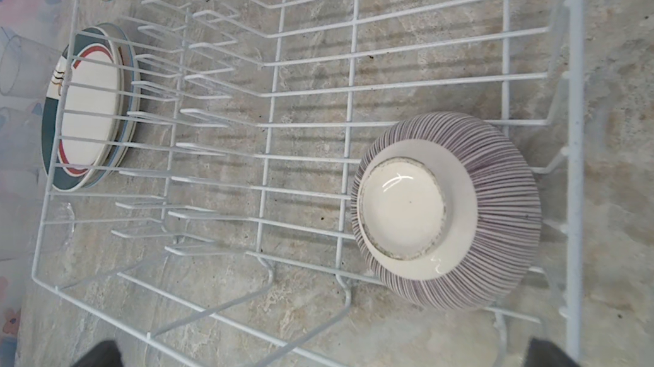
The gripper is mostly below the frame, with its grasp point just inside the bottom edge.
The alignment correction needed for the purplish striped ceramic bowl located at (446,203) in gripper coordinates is 0.063 m right and 0.039 m down.
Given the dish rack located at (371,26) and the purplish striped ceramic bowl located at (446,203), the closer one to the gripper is the purplish striped ceramic bowl.
